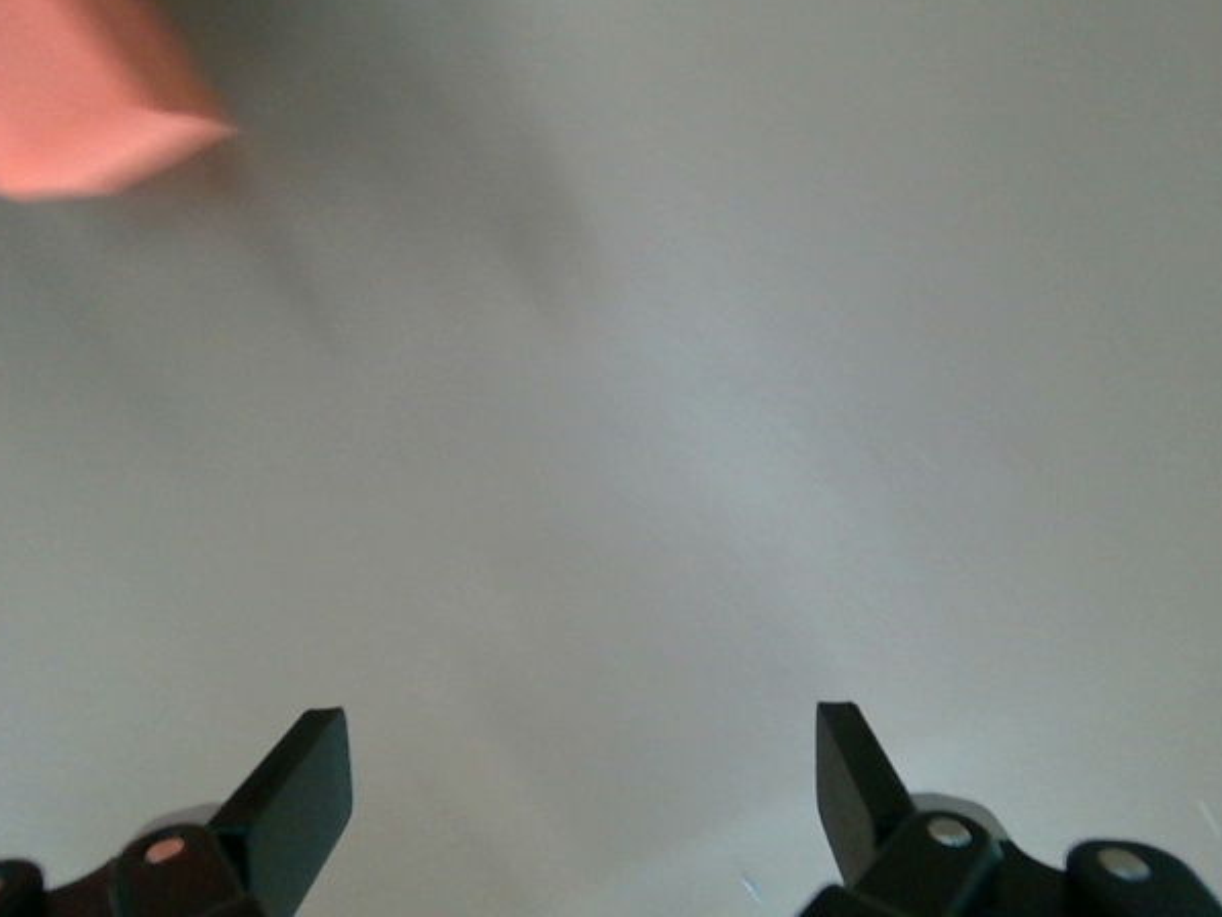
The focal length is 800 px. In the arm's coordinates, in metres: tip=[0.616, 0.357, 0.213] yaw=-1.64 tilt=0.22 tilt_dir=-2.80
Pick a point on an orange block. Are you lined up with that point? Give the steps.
Orange block: pixel (68, 66)
Where the gripper would land: (565, 415)
Offset right in the picture ≈ -0.149 m
Offset up in the picture ≈ 0.141 m
Picture right, in the arm's axes = (cos(yaw), sin(yaw)) = (cos(-1.64), sin(-1.64)) = (-0.069, -0.998)
Picture up, in the arm's axes = (-sin(yaw), cos(yaw)) = (0.998, -0.069)
Move = offset right × picture right + offset up × picture up = -0.149 × (-0.069, -0.998) + 0.141 × (0.998, -0.069) = (0.151, 0.139) m
New position = tip + move = (0.616, 0.357) + (0.151, 0.139) = (0.767, 0.496) m
Length of the move = √(0.151² + 0.139²) = 0.205 m
Lined up (within 0.02 m)? 0.205 ≥ 0.02, so no
